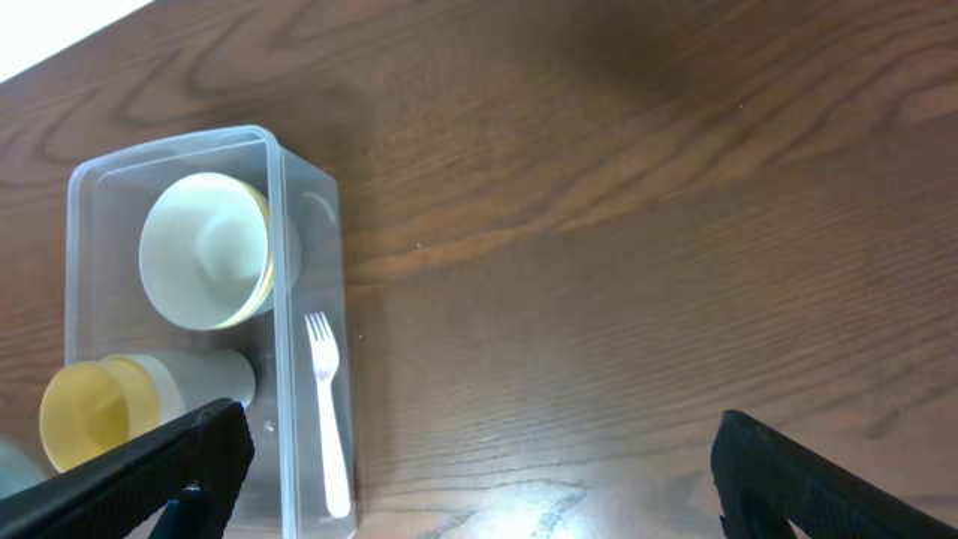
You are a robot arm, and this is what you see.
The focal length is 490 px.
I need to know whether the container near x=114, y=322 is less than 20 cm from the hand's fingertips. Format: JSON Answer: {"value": false}
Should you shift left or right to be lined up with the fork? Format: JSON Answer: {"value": "left"}
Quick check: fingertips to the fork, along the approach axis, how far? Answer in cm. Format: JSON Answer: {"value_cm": 23.2}
